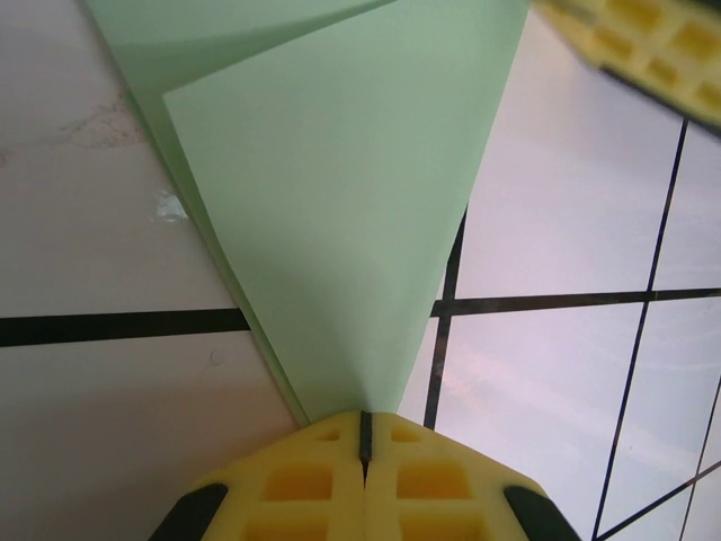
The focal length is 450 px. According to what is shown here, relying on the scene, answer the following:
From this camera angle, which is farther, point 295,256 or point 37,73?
point 295,256

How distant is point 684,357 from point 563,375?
92mm

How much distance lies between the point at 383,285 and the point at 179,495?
2.07 inches

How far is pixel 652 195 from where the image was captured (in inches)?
5.71

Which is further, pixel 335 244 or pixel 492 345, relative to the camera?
pixel 492 345

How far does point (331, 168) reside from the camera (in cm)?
7.9

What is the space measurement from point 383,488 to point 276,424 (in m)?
0.028

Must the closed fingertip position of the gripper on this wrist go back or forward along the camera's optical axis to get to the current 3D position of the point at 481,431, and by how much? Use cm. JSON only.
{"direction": "forward", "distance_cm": 2.5}

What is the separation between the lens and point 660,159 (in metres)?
0.143

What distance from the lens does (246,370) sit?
7.8cm

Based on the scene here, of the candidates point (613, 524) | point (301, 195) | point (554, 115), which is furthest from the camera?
point (613, 524)

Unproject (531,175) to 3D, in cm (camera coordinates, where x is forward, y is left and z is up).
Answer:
(10.9, -4.3, 2.4)

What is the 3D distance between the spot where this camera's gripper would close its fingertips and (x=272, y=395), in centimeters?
2.4

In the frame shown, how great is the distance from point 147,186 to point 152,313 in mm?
19

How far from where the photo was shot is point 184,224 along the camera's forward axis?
0.067m

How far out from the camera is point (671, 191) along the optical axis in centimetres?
15.2

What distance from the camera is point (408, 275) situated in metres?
0.094

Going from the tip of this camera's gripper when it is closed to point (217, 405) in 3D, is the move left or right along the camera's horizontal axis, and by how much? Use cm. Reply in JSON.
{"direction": "left", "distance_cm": 2.6}

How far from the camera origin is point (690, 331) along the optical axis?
0.186 meters

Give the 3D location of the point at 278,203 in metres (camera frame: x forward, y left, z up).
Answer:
(0.075, 0.013, 0.012)

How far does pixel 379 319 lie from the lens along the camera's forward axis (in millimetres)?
92

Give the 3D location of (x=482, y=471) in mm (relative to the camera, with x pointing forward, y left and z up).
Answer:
(67, -19, -30)

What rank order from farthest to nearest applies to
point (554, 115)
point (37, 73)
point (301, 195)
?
point (554, 115)
point (301, 195)
point (37, 73)

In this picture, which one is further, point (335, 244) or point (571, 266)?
point (571, 266)

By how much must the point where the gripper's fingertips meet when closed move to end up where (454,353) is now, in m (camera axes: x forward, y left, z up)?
(0.013, -0.022, 0.015)

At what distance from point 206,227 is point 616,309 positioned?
136 mm

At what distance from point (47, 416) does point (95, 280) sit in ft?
0.067
